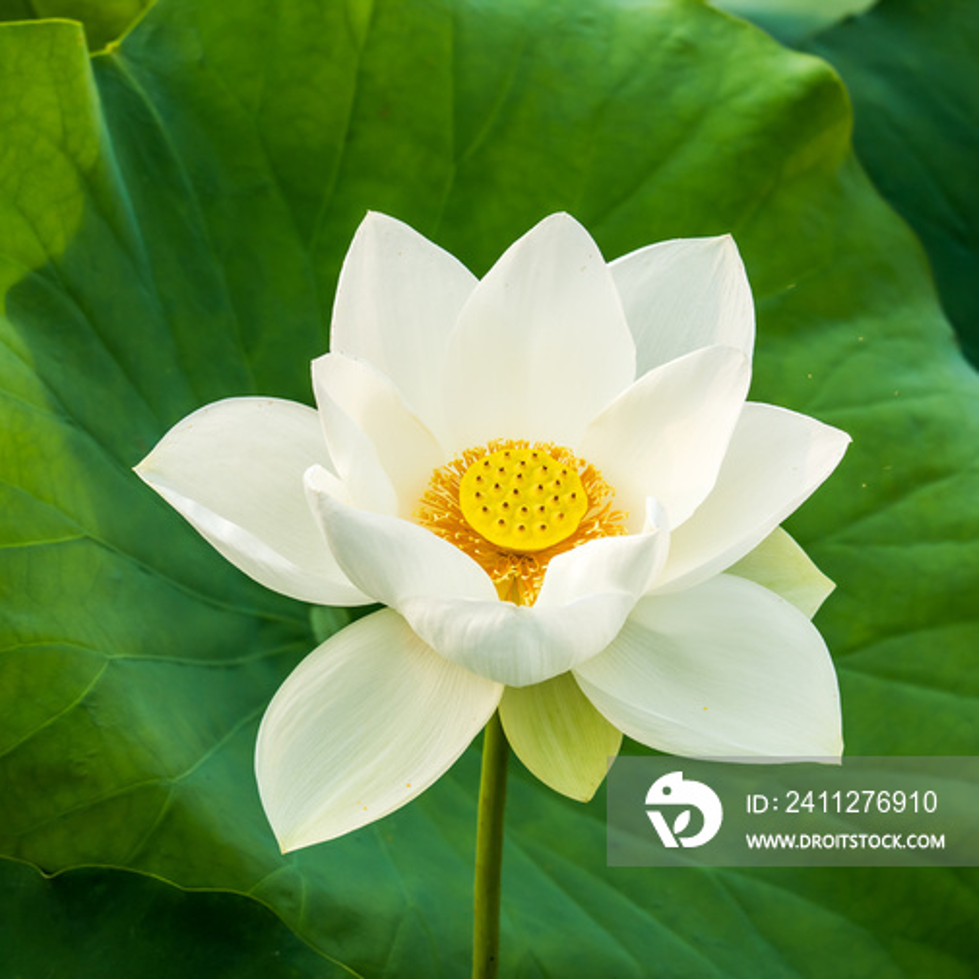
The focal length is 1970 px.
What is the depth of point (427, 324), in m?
0.515
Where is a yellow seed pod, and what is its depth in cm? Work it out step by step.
Pixel: (522, 499)
Opposite edges: (462, 491), (586, 506)
Span in pixels = sqrt((586 - 462)**2 + (506 - 491)**2) = 125 px
Physical span ~ 3.1 cm
Distance = focal length * physical span / span in pixels = 1970 * 3.1 / 125 = 48.9 cm
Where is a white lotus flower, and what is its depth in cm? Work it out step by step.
Pixel: (522, 522)
Opposite edges: (220, 551), (836, 464)
Span in pixels = sqrt((836 - 220)**2 + (551 - 464)**2) = 622 px
Physical span ~ 14.9 cm
Distance = focal length * physical span / span in pixels = 1970 * 14.9 / 622 = 47.2 cm
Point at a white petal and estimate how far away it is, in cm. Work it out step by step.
Pixel: (720, 675)
Opposite edges: (578, 667), (836, 693)
Span in pixels = sqrt((836 - 578)**2 + (693 - 667)**2) = 259 px
Physical span ~ 6.0 cm
Distance = focal length * physical span / span in pixels = 1970 * 6.0 / 259 = 45.6 cm
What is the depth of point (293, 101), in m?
0.650
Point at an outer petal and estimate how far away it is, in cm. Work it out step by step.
Pixel: (553, 615)
Opposite edges: (437, 650), (662, 565)
Span in pixels = sqrt((662 - 437)**2 + (650 - 565)**2) = 241 px
Physical span ~ 5.3 cm
Distance = focal length * physical span / span in pixels = 1970 * 5.3 / 241 = 43.3 cm
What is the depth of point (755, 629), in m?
0.461
